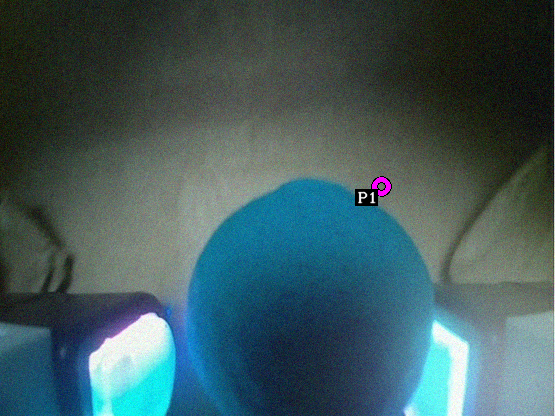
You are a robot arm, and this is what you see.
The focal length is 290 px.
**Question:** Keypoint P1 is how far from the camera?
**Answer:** About 3.1 inches.

